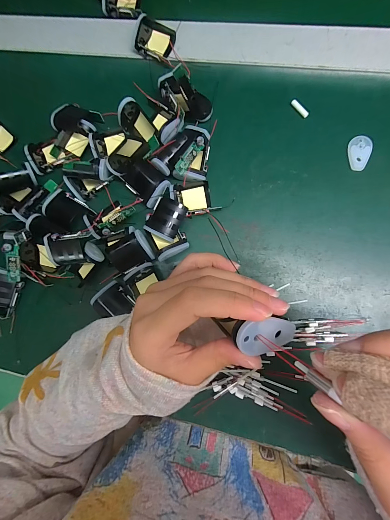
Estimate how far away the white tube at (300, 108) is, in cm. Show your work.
Opposite edges: (291, 100), (307, 117)
Real size ≈ 2.5 cm
Size in the image = √((307 − 291)² + (117 − 100)²) = 23 px
Focal length ≈ 260 px
Distance = focal length × real size / size in the image = 260 × 2.5 / 23 = 28.3 cm
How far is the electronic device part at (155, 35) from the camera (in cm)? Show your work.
Opposite edges: (136, 30), (172, 50)
Real size ≈ 4.7 cm
Size in the image = √((172 − 136)² + (50 − 30)²) = 41 px
Distance = focal length × real size / size in the image = 260 × 4.7 / 41 = 29.8 cm
